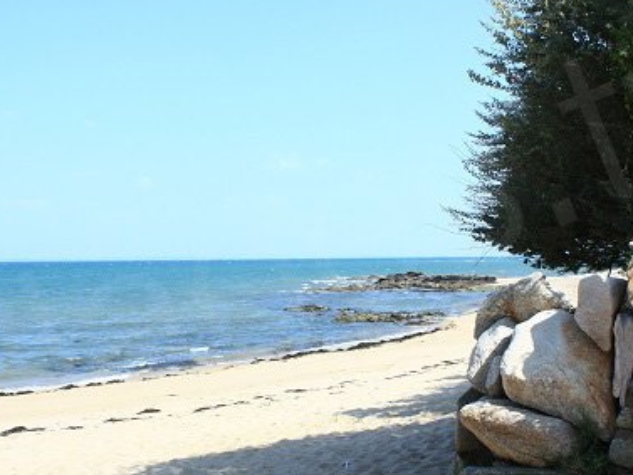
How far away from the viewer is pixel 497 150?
9.74m

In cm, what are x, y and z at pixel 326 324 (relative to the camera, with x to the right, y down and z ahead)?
(49, 421, 4131)

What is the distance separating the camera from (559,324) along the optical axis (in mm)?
6544

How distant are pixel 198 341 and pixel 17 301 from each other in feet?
127

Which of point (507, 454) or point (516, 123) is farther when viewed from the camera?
point (516, 123)

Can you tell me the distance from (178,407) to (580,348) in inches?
522

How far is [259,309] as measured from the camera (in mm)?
52582

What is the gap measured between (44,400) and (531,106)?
53.6ft

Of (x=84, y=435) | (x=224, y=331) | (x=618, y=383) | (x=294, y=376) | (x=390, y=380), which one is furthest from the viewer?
(x=224, y=331)

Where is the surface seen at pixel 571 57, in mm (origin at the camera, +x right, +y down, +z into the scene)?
(2359, -1658, 7927)

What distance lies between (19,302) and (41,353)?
36.0 m

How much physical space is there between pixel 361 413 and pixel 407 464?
3770mm

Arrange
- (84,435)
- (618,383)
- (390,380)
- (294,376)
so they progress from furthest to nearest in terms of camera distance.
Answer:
(294,376), (390,380), (84,435), (618,383)

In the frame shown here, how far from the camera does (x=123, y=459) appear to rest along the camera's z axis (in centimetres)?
1176

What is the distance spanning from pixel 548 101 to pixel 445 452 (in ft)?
14.0

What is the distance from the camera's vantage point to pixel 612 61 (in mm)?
7423

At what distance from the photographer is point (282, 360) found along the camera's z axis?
27325 mm

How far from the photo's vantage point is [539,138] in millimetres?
8444

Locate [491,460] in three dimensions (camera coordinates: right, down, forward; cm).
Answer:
(139, 177, 674)

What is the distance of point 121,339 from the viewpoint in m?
37.5

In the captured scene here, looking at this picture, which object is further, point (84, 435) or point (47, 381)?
point (47, 381)

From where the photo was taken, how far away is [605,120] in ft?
24.7

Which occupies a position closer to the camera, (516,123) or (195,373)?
(516,123)
